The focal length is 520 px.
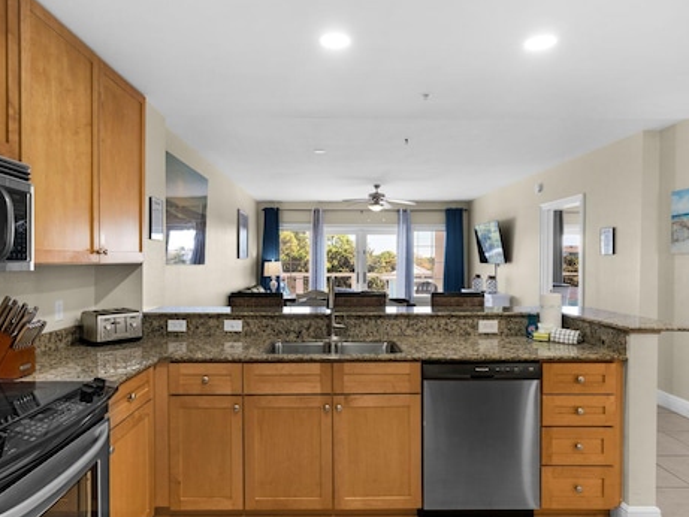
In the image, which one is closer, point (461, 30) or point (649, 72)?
point (461, 30)

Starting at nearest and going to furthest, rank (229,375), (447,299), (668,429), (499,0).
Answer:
(499,0), (229,375), (447,299), (668,429)

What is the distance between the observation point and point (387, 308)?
332cm

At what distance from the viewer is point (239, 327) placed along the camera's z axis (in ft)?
10.3

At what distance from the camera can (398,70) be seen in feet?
9.16

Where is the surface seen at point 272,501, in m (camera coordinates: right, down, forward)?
(-0.36, 1.22, 2.59)

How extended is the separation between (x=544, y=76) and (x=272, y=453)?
8.06 ft

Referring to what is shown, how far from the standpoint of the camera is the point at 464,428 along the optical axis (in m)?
2.59

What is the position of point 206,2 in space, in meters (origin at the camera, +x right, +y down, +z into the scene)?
(-0.54, -1.01, 2.05)

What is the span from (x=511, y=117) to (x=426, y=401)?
217 centimetres

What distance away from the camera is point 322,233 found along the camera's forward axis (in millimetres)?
9555

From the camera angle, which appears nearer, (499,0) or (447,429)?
(499,0)

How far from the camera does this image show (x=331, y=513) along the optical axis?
264cm

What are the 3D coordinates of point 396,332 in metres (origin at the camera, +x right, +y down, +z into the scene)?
(0.31, 0.45, 3.16)

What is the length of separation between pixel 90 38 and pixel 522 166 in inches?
198

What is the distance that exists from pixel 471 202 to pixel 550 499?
7.44 metres

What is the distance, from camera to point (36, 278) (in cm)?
254

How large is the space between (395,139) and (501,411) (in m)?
2.91

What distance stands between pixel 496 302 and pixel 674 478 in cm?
463

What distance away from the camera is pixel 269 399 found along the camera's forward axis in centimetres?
257

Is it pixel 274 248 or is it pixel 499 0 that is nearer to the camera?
pixel 499 0

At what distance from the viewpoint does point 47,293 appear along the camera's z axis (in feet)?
8.60

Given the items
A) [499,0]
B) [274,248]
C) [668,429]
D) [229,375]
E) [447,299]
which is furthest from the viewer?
[274,248]
